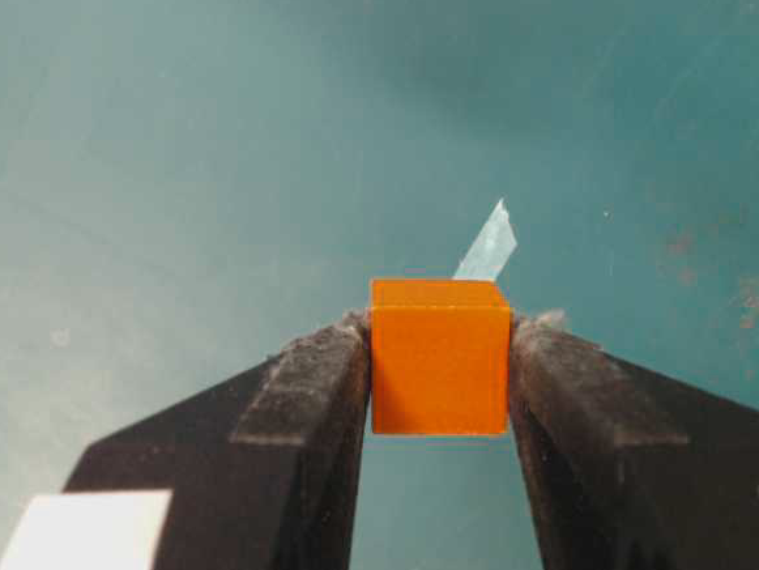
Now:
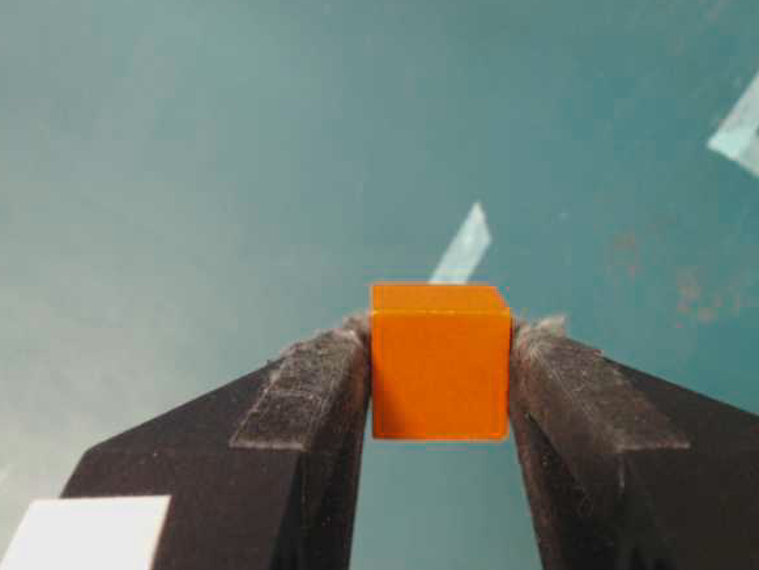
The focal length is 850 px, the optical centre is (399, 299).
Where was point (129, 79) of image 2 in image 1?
[79, 52]
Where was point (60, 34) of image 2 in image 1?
out of view
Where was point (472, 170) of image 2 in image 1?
[494, 160]
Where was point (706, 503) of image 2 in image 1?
on the gripper
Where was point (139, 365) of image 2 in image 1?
[100, 393]
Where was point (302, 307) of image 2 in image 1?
[292, 324]
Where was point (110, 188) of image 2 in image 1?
[60, 185]
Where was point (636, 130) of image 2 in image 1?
[693, 109]
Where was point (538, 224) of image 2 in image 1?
[573, 223]
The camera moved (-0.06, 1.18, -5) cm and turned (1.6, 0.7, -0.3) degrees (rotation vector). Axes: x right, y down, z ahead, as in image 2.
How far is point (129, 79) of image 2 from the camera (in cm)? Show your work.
In image 1: (79, 52)
Lens distortion: small
Without the rotation = (79, 52) rotated by (-1.6, -0.7, 0.3) degrees = (71, 75)
Parallax in x = 71 - 129 = -58 px
Pixels from centre = 71 - 399 = -328 px
Depth = (focal length × move right - pixels from centre × move ahead) / parallax = (850 × (-0.06) - (-328) × (-5)) / (-58) = (-51 - 1640) / (-58) = -1691 / (-58) = 29.2 cm
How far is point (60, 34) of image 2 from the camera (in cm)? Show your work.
In image 1: out of view, so can't triangulate
Depth ≈ 28.6 cm
